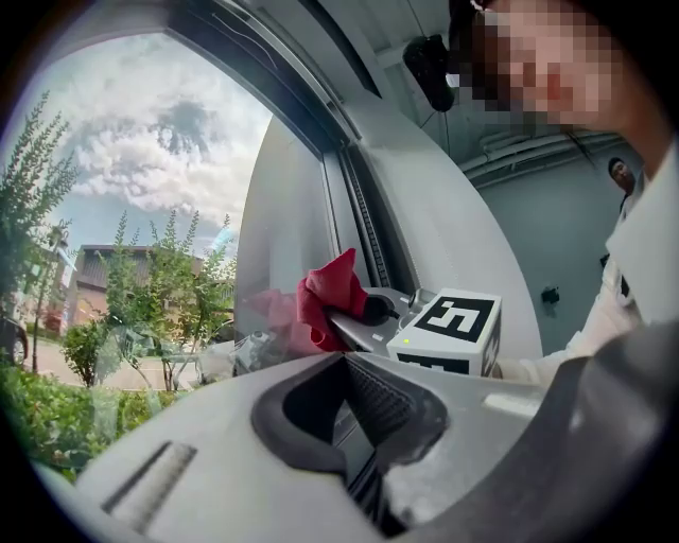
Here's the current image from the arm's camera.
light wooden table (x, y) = not in this picture
cloth (x, y) = (328, 297)
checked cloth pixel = no checked cloth in this image
